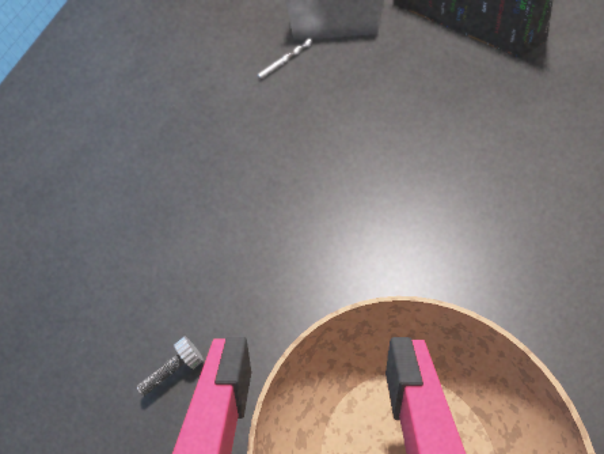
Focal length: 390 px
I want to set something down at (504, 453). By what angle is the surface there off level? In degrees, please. 48°
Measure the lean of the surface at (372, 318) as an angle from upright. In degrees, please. 16°
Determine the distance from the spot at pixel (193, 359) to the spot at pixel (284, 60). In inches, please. 9 inches
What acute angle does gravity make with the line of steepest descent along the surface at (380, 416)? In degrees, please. 90°
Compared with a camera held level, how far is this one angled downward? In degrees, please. 52°
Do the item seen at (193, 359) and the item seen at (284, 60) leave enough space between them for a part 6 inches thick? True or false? True
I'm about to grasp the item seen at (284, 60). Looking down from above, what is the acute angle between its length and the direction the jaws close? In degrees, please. 43°
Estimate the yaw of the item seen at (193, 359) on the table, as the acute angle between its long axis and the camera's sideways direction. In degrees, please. 39°
